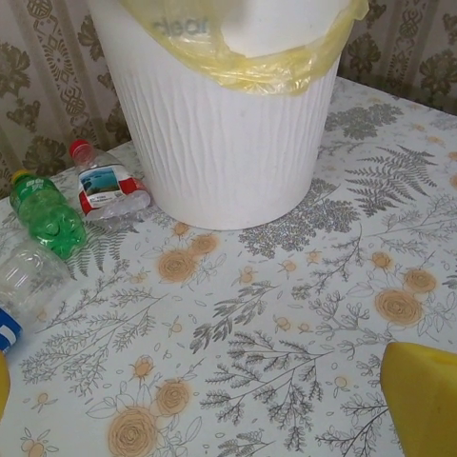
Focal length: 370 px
[request] Suppose the picture is rotated 270 degrees counterclockwise. Is the red-capped bottle at column 106, row 187 then in the bottom or top half? Return JSON.
[reply] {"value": "top"}
[request] For someone facing the lens head-on, which arm, left or right, would have to reach across their body to touch the green bottle at column 49, row 214? Return JSON.
[reply] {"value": "left"}
[request] Were the green bottle at column 49, row 214 moved across to the gripper's other side, would it appear right of the gripper in the image? Return JSON.
[reply] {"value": "yes"}
